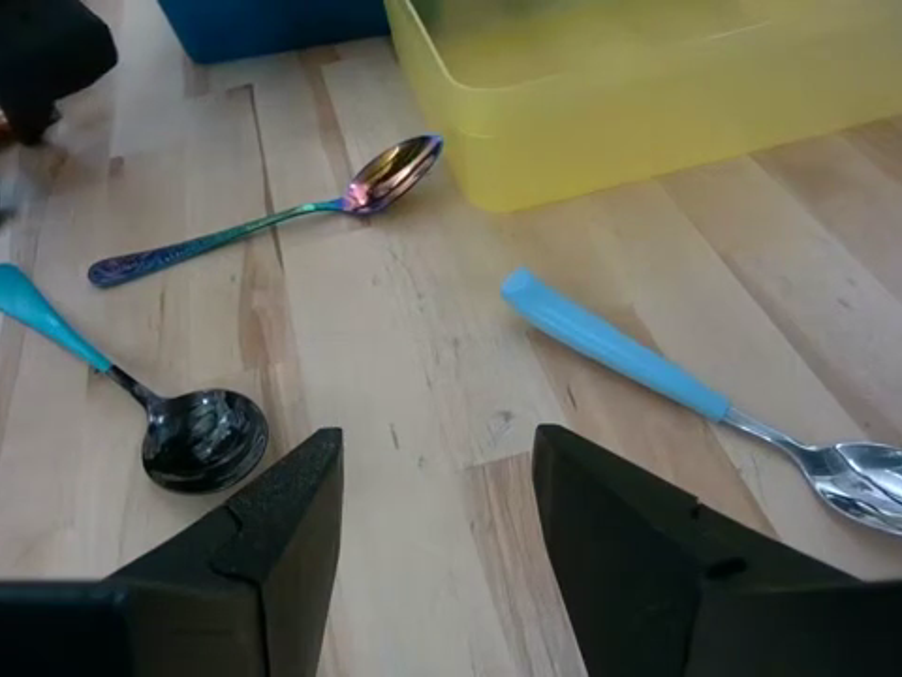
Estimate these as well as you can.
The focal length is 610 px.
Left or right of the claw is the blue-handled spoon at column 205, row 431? I'm going with left.
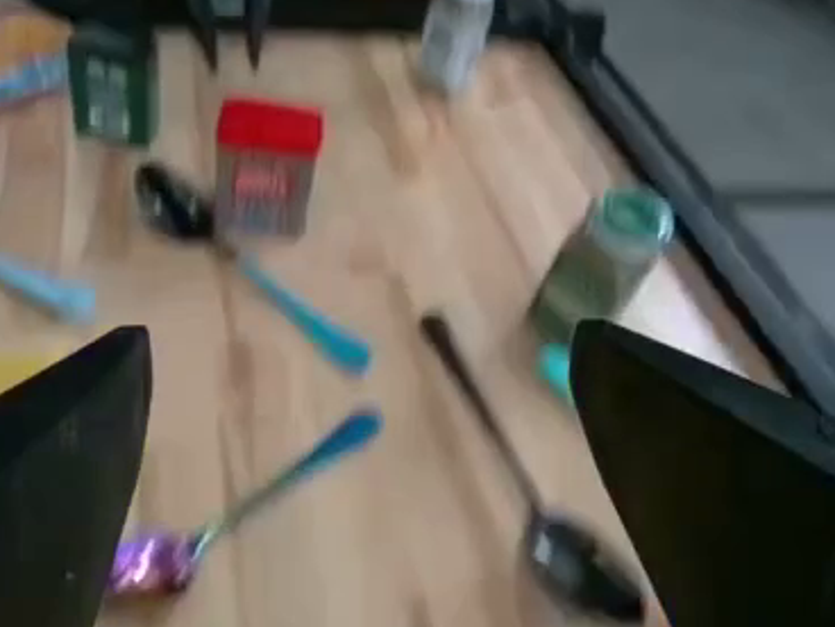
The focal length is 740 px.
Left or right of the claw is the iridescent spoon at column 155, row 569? I'm going with left.
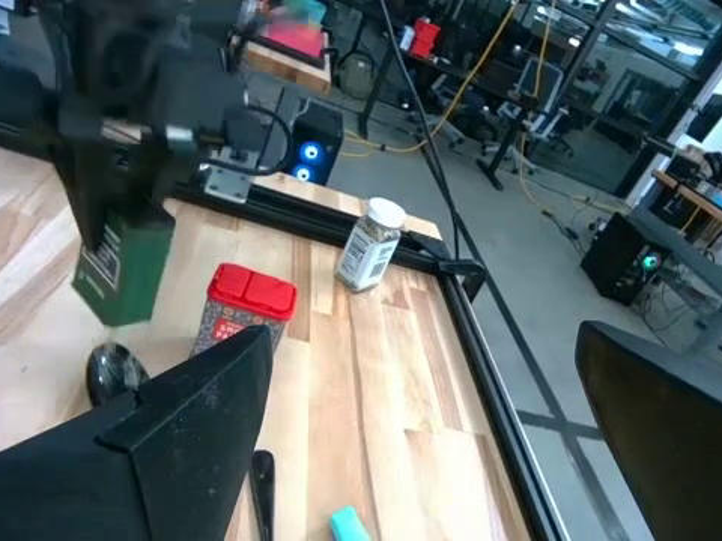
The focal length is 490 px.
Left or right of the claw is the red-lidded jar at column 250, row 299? I'm going with left.
